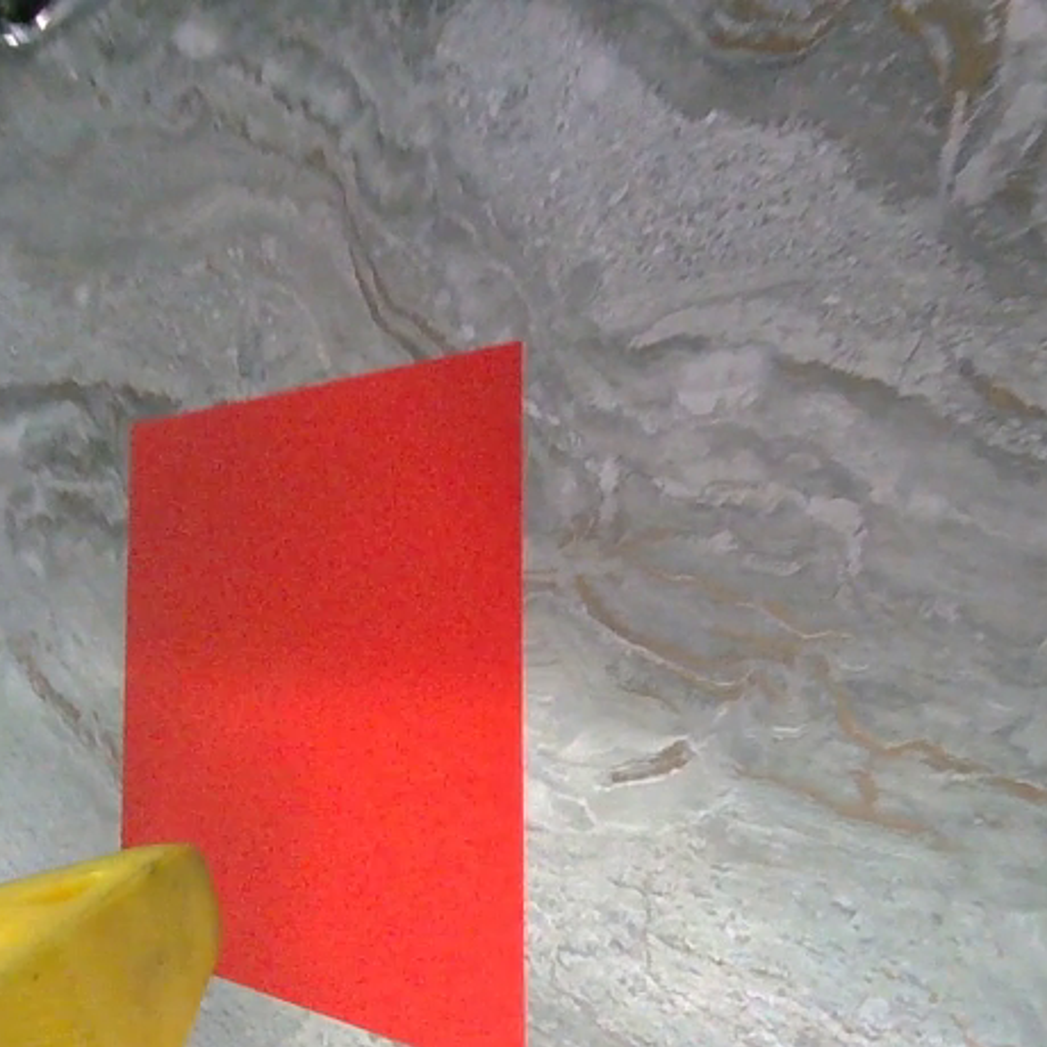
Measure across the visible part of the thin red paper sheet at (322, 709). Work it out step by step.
Actual span ≈ 19.6 cm
Edge pixels: (320, 384), (325, 1013)
Span in the image = √((325 − 320)² + (1013 − 384)²) = 629 px
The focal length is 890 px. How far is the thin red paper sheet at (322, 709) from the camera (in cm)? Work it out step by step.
Depth = focal length × actual span ÷ span in the image = 890 × 19.6 ÷ 629 = 27.7 cm
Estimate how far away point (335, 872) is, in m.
0.271
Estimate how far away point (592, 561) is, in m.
0.225
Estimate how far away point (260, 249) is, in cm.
30.6
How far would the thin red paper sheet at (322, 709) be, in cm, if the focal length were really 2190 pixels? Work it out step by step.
Depth = focal length × actual span ÷ span in the image = 2190 × 19.6 ÷ 629 = 68.2 cm
